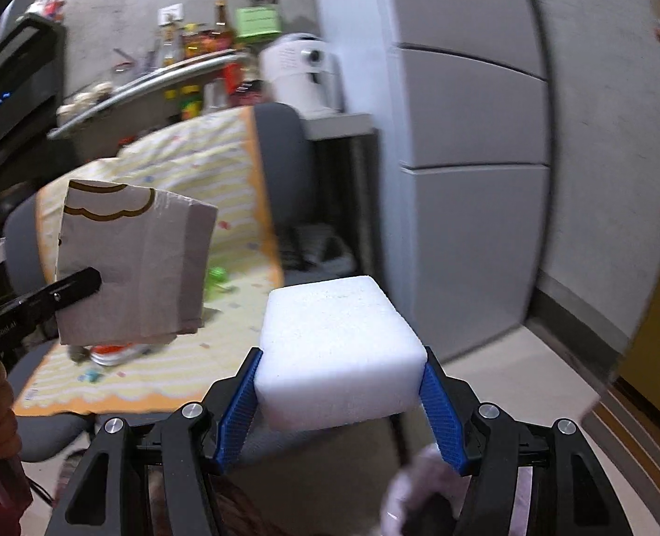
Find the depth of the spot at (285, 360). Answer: By my estimate, the spot at (285, 360) is 0.105 m from the camera.
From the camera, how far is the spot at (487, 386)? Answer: In this image, the depth of the spot at (487, 386) is roughly 0.722 m.
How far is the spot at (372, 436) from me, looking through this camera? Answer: Relative to the camera, the spot at (372, 436) sits at a depth of 0.659 m.
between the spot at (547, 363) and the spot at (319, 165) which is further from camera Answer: Out of the spot at (547, 363) and the spot at (319, 165), the one further from the camera is the spot at (319, 165).
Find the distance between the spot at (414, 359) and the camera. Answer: The estimated depth of the spot at (414, 359) from the camera is 0.100 m.
